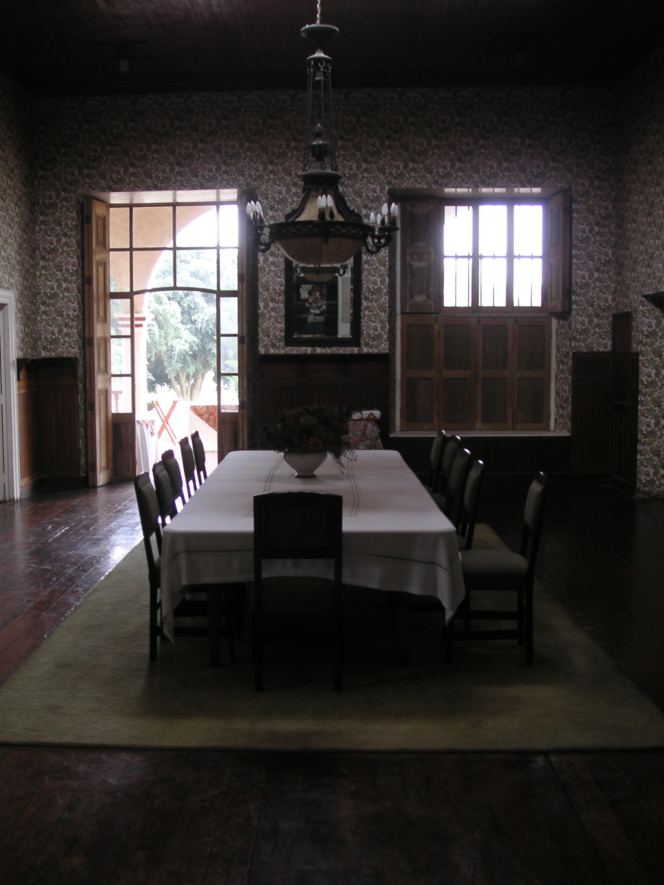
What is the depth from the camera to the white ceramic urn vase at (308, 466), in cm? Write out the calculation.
Edges: (283, 458), (327, 457)
Real span parallel to the image plane ≈ 26.7 cm
Apparent span = √((327 - 283)² + (458 - 457)²) = 44 px
Focal length ≈ 840 px
Distance from the camera = focal length × real span / apparent span = 840 × 26.7 / 44 = 509.7 cm
